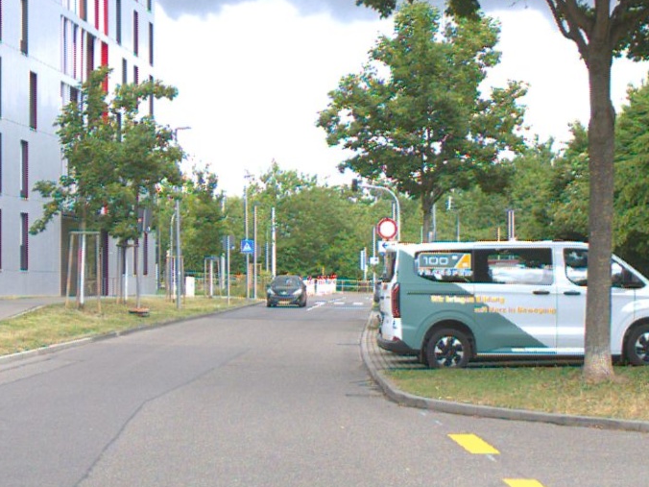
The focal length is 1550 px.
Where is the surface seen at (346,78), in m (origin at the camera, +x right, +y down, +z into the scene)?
(0.62, -4.64, 45.93)

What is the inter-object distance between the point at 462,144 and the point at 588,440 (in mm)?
30509

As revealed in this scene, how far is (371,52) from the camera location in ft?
148

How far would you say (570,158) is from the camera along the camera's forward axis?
65.6 meters

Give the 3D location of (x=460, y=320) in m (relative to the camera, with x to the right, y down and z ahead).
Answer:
(2.11, 1.13, 24.32)

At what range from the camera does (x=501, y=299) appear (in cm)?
2432

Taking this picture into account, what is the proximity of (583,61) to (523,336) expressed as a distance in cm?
618

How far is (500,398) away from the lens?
1809 cm

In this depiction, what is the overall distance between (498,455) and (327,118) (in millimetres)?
32385

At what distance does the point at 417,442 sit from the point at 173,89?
92.3 feet

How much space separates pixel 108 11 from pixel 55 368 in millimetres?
53844

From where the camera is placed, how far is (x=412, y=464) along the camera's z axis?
40.1 ft

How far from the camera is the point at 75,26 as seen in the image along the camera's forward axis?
230 feet

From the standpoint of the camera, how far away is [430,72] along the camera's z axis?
4402 centimetres

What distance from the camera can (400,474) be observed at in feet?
38.0

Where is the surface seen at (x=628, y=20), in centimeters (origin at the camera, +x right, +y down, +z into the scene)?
(399, -280, 2084)

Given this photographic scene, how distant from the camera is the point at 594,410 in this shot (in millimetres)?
16336
